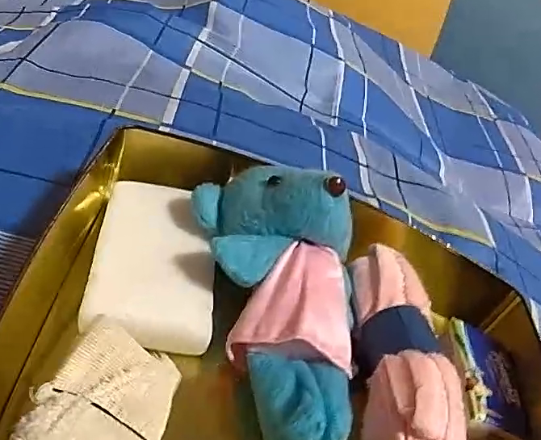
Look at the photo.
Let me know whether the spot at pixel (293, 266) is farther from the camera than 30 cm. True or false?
false
